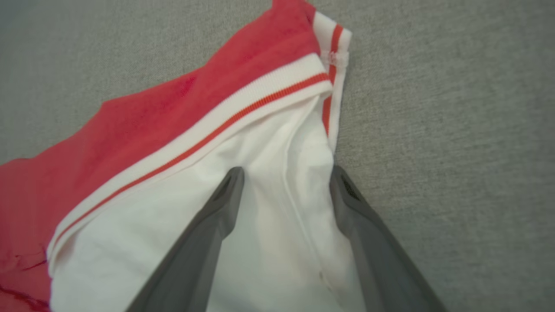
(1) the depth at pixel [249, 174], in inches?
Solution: 4.0 in
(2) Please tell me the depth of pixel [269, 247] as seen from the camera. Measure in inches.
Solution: 3.7 in
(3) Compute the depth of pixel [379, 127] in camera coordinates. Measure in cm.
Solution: 9.3 cm
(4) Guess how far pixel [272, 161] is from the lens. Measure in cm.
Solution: 9.6 cm
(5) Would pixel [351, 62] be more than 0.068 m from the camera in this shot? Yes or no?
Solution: yes
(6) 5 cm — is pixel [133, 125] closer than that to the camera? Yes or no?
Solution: no
